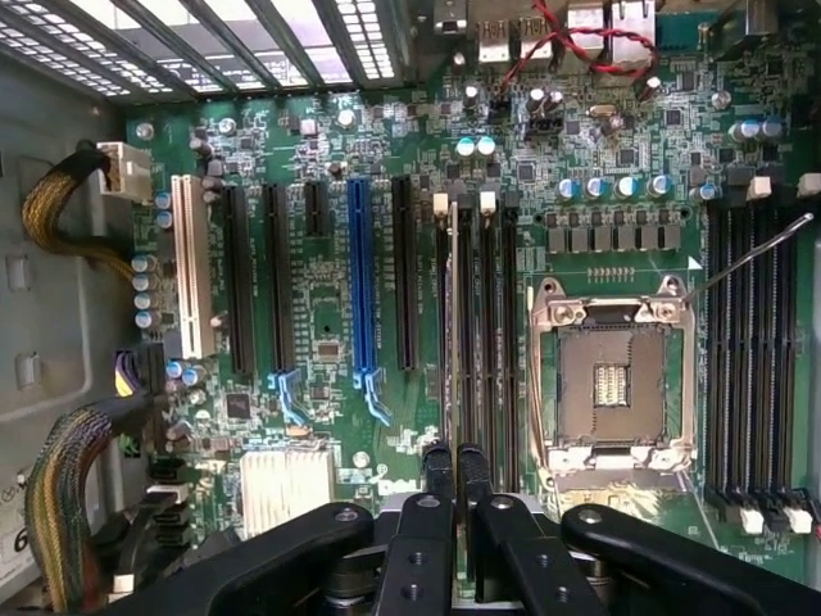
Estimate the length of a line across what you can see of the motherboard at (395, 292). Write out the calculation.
Real size ≈ 31.9 cm
Edge pixels: (135, 289), (811, 299)
Size in pixels = √((811 − 135)² + (299 − 289)²) = 676 px
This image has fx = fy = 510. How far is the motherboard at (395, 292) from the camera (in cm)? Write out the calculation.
Distance = focal length × real size ÷ size in pixels = 510 × 31.9 ÷ 676 = 24.1 cm
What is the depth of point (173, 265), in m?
0.25
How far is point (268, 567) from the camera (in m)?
0.08
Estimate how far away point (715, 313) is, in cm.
22.8
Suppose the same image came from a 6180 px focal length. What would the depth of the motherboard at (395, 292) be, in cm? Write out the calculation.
Distance = focal length × real size ÷ size in pixels = 6180 × 31.9 ÷ 676 = 291.6 cm
